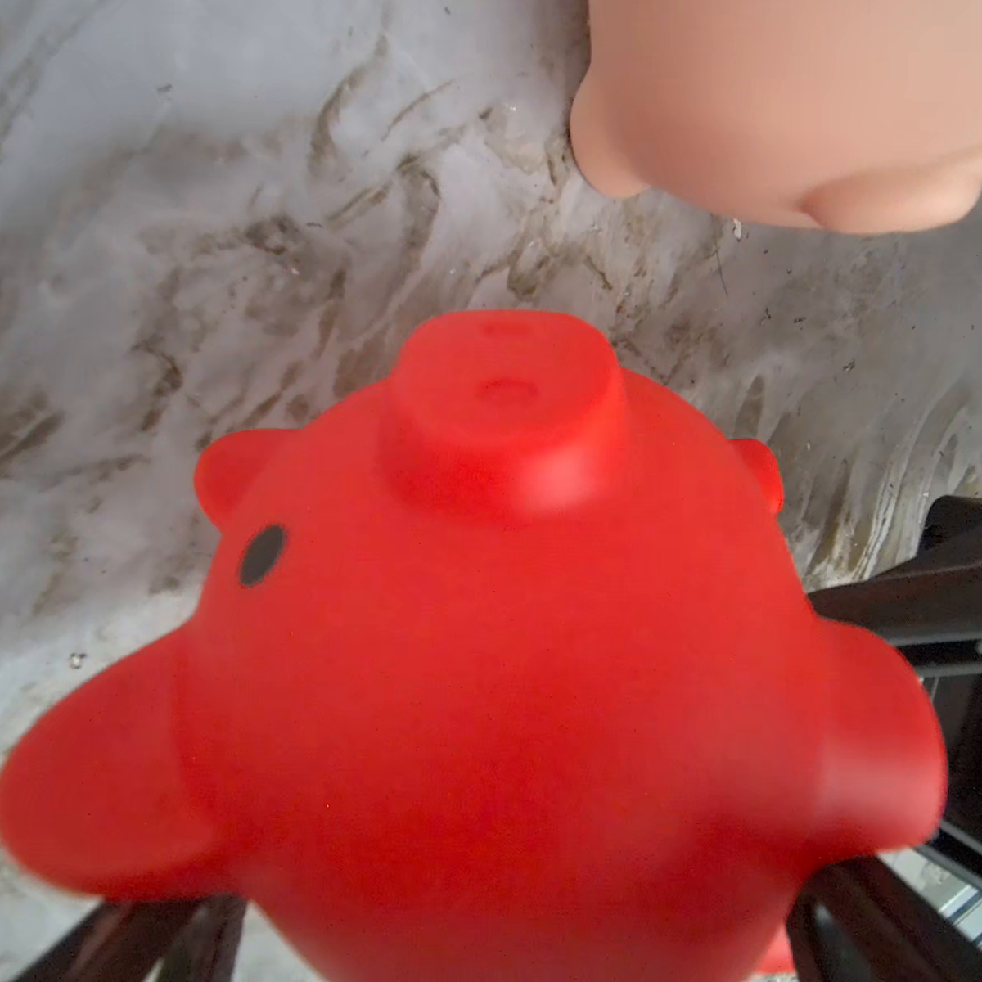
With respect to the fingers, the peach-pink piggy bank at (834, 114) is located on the right.
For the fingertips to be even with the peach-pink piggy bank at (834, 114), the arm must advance 0.039 metres.
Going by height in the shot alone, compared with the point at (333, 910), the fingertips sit higher.
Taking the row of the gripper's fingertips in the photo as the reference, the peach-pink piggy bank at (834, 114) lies above it.
